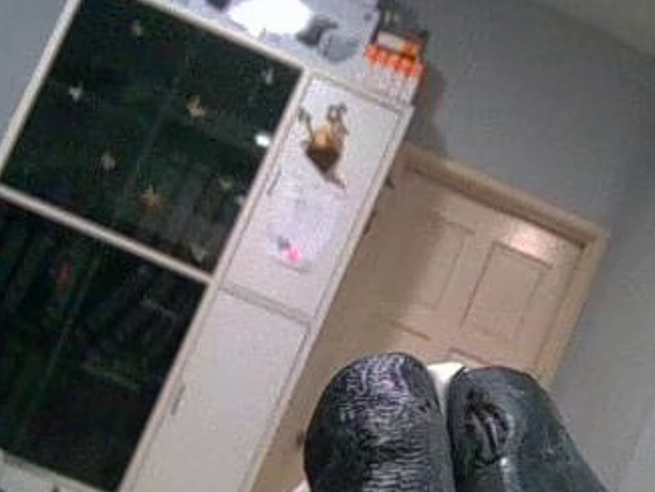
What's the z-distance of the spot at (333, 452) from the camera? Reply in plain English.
From where the picture was taken, the spot at (333, 452) is about 7.3 cm away.
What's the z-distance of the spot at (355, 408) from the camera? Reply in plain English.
From where the picture was taken, the spot at (355, 408) is about 7.8 cm away.
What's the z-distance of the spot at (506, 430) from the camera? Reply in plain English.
From where the picture was taken, the spot at (506, 430) is about 7.5 cm away.
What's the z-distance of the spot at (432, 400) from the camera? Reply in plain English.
From where the picture was taken, the spot at (432, 400) is about 8.2 cm away.
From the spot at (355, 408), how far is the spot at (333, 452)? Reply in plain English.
The estimated distance from the spot at (333, 452) to the spot at (355, 408) is 0.6 cm.
